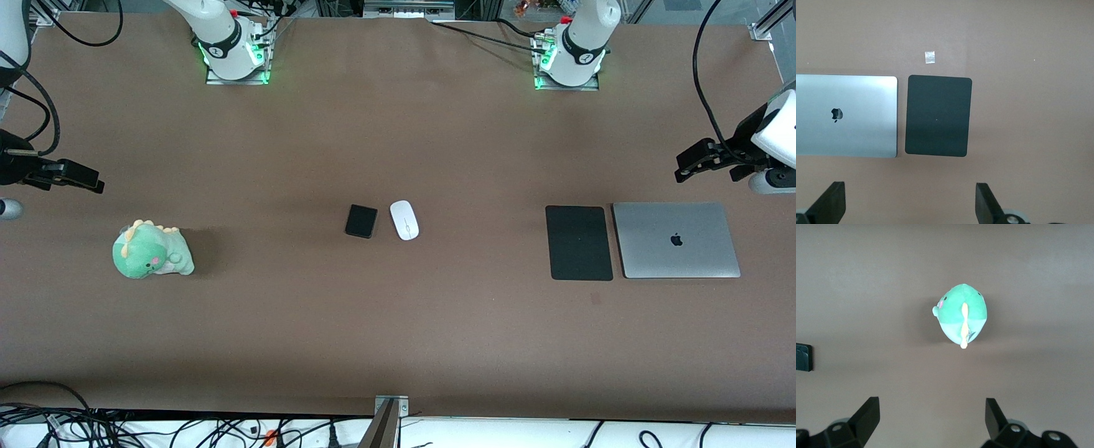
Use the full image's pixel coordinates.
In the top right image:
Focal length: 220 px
Question: so is the small tape scrap at [930, 57] left of the tool tip or what
Answer yes or no.
Answer: No

Question: How far forward must the end effector still travel before its fingertips come level with the small tape scrap at [930, 57]?
Answer: 41.3 centimeters

